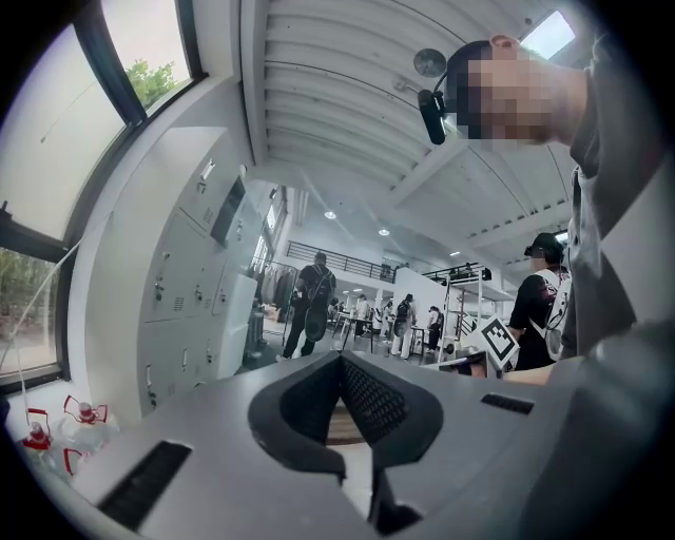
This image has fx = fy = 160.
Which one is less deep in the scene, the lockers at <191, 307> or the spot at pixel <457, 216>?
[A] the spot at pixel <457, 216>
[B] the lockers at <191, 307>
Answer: B
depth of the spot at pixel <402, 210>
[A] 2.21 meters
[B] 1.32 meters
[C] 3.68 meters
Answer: A
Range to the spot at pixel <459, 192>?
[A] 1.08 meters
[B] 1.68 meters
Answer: B
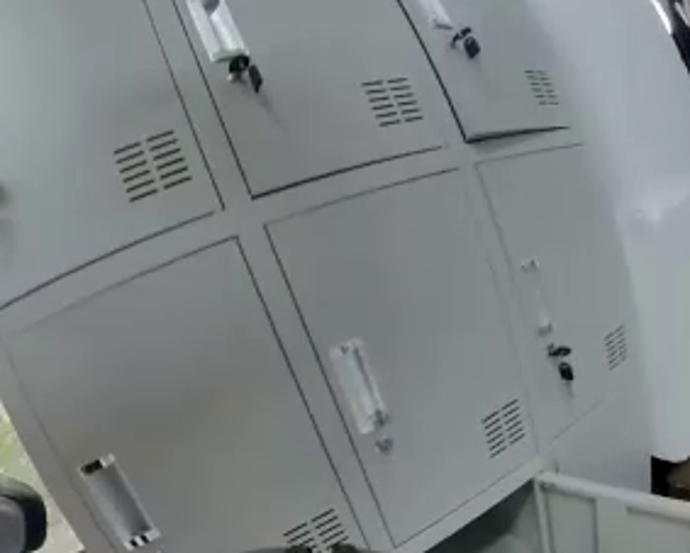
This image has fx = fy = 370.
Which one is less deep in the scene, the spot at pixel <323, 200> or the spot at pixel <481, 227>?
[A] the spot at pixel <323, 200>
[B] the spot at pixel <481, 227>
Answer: A
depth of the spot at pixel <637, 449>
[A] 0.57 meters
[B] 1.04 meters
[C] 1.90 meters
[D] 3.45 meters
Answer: A
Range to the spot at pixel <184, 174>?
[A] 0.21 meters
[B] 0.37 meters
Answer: B
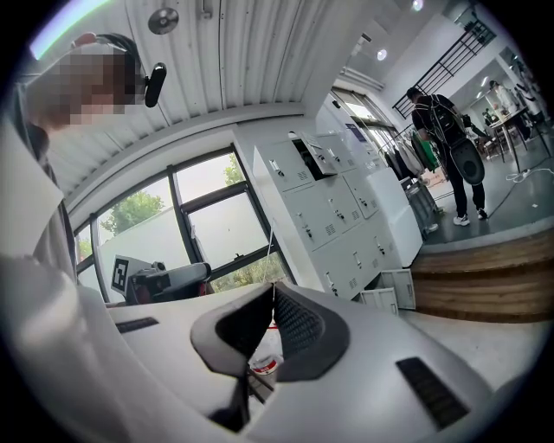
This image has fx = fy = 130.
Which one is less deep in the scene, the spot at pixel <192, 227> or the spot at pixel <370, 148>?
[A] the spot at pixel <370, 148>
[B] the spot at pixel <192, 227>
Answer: B
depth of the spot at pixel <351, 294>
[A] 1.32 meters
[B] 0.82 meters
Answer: B
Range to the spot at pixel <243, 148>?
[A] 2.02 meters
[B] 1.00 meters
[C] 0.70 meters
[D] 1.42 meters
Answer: D
